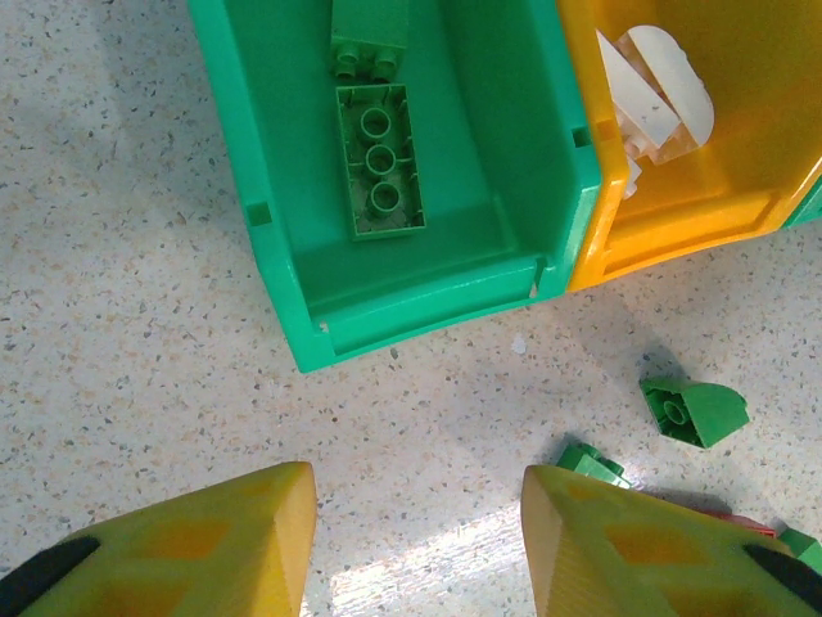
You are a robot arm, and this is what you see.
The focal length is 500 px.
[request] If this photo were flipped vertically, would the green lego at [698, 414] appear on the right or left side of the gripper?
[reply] Right
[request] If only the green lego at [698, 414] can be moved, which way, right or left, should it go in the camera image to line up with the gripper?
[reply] Left
